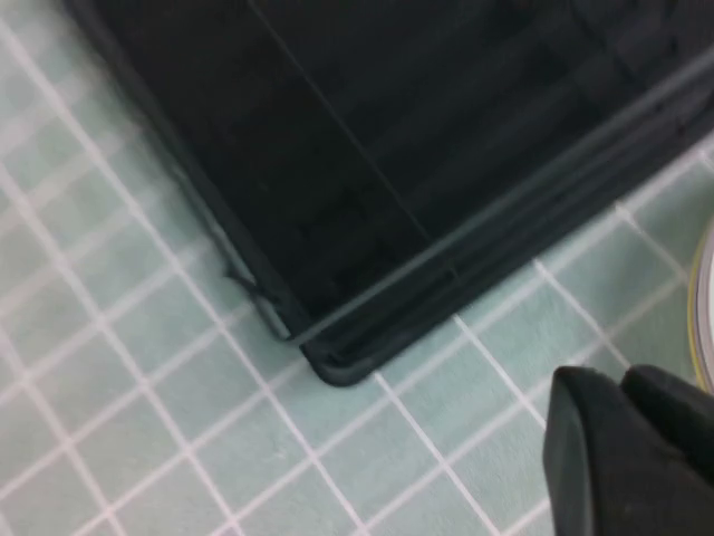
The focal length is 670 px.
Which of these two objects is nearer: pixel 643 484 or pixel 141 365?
pixel 643 484

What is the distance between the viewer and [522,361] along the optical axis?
32.3 centimetres

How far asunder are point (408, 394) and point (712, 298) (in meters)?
0.140

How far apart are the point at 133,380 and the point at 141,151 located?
0.127 m

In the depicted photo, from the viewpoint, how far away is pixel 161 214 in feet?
1.212

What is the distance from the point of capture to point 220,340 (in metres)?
0.349

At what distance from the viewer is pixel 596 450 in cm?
8.6

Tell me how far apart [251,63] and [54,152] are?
0.406 ft

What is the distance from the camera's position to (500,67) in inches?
13.91

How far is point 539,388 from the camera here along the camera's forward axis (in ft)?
1.046

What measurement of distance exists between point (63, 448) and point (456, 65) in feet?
0.935

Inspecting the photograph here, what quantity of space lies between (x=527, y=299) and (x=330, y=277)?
0.097m

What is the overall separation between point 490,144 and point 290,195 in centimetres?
10.6

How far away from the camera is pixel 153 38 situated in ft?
1.278

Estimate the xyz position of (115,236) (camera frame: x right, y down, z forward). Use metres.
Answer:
(-0.128, -0.022, 0.371)

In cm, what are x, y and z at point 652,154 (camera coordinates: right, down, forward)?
(14.4, -5.8, 32.4)

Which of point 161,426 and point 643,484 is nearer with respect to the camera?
point 643,484

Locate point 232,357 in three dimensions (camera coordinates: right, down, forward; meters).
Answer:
(-0.060, 0.041, 0.346)

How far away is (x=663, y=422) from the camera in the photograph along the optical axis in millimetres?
94

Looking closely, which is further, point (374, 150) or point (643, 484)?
point (374, 150)

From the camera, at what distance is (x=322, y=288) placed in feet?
1.104
